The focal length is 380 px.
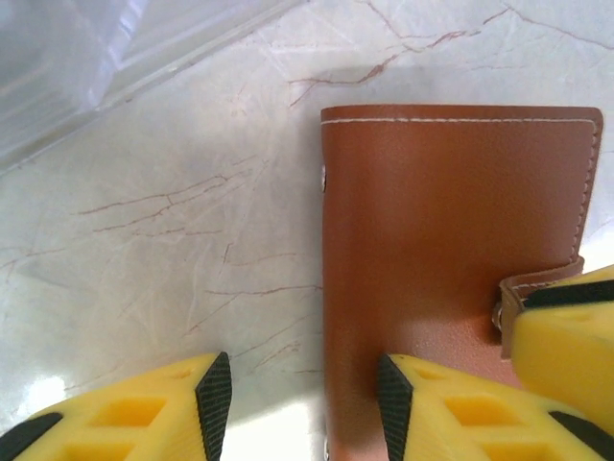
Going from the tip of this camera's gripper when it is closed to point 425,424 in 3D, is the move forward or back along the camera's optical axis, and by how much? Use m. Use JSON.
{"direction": "back", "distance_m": 0.031}

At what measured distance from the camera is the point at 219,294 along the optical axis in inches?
3.55

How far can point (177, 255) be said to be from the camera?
0.085 metres

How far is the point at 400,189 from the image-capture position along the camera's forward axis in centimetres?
8.4

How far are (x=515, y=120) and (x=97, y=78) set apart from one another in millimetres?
92

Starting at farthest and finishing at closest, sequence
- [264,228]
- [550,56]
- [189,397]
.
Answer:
[550,56]
[264,228]
[189,397]

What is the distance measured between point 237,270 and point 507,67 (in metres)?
0.095

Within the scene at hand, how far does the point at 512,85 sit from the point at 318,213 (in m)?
0.070

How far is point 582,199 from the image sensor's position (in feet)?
0.328

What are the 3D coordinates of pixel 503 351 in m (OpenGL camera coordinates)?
(0.054, -0.032, -0.100)

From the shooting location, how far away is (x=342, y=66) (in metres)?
0.090

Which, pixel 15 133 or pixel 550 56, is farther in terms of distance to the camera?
pixel 550 56

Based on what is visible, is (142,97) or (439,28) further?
(439,28)

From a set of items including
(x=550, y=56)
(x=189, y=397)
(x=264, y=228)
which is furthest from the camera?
(x=550, y=56)

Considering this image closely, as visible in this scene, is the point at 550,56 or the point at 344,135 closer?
the point at 344,135

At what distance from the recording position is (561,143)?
93 mm

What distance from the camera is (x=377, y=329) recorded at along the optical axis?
9.2cm

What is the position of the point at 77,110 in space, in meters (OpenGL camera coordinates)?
(-0.044, 0.024, -0.073)

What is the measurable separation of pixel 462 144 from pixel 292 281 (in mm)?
52

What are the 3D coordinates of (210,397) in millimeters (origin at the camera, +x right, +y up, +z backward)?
(-19, -34, -76)

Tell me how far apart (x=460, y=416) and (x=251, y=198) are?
62mm

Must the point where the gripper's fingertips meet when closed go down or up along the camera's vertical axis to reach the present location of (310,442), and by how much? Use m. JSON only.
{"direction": "down", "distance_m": 0.025}

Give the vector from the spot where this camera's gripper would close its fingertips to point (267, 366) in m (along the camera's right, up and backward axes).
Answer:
(-0.010, 0.000, -0.005)

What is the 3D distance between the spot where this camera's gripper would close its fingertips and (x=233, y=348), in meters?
0.019

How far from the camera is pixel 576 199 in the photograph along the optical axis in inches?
3.90

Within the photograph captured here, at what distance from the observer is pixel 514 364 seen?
3.32 inches

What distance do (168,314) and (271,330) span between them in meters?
0.026
